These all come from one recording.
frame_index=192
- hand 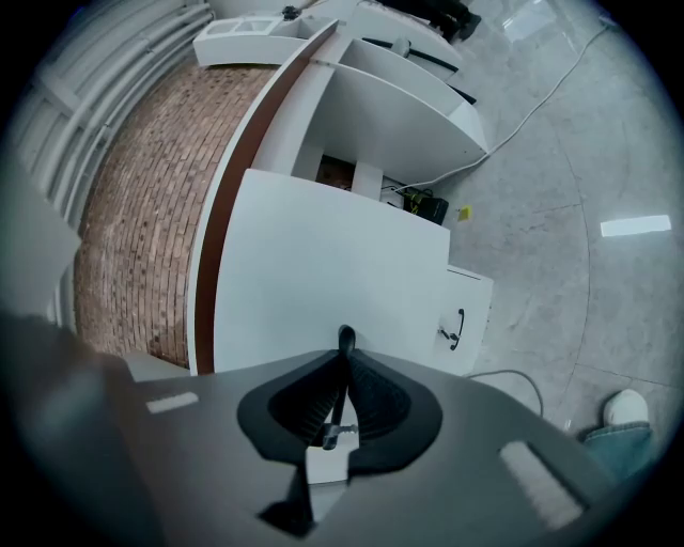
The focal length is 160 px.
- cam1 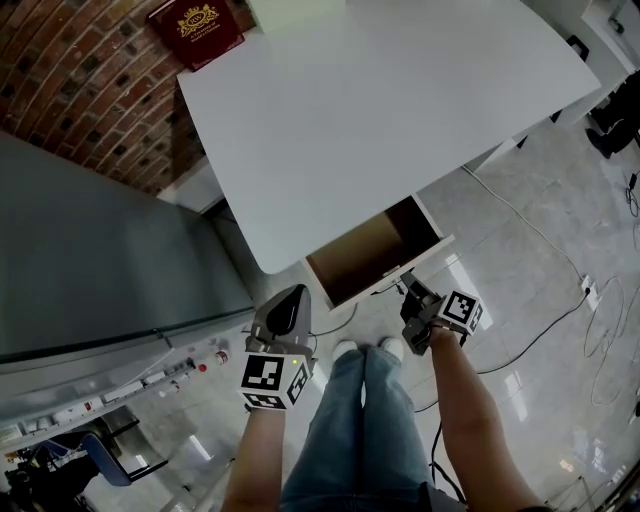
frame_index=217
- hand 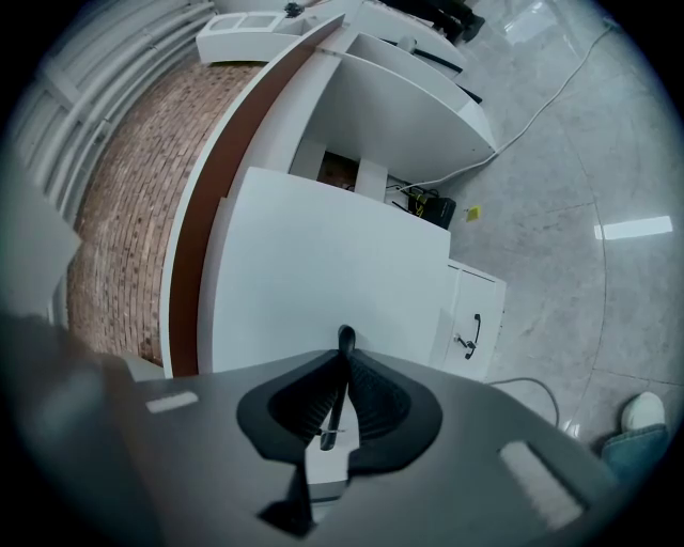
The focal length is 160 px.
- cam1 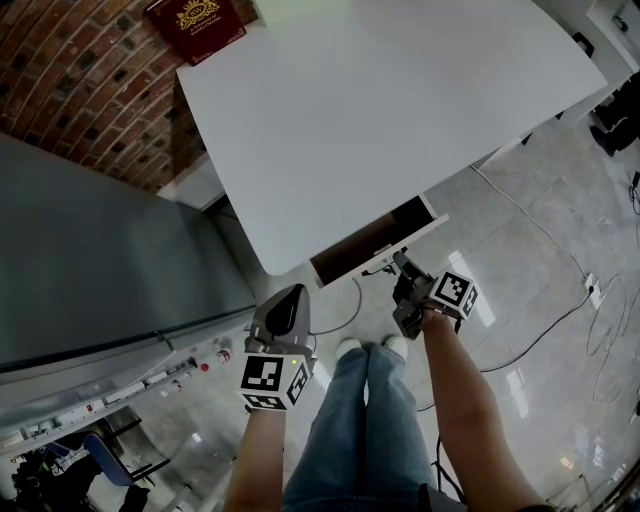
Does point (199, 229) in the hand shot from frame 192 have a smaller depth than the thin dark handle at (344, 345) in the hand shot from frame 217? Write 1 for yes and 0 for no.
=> 0
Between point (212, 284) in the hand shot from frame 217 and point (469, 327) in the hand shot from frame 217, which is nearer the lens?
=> Point (212, 284) in the hand shot from frame 217
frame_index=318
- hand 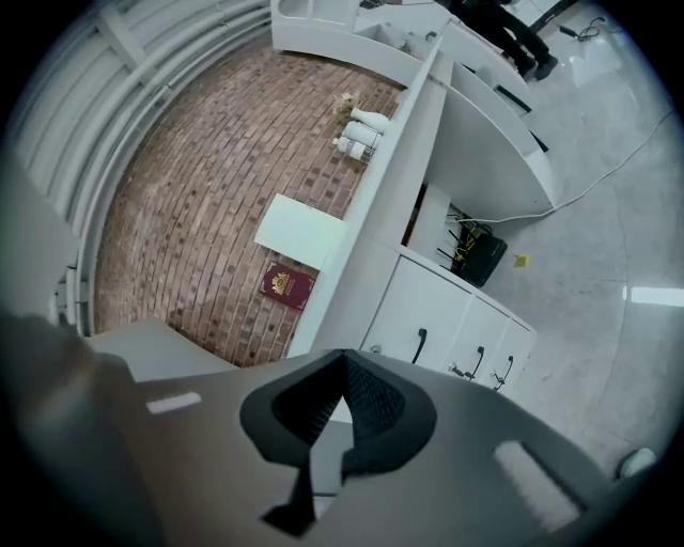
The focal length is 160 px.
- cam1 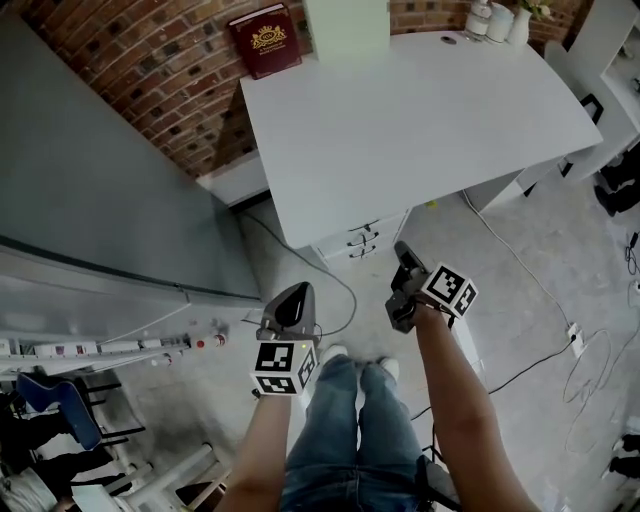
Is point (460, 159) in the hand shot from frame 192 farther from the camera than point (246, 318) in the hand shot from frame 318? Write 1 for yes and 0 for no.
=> 0
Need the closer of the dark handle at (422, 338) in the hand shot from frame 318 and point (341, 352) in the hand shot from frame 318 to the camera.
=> Point (341, 352) in the hand shot from frame 318
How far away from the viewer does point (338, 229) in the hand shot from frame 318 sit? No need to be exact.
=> 0.68 m
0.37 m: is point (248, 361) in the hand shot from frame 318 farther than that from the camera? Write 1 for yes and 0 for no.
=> 1
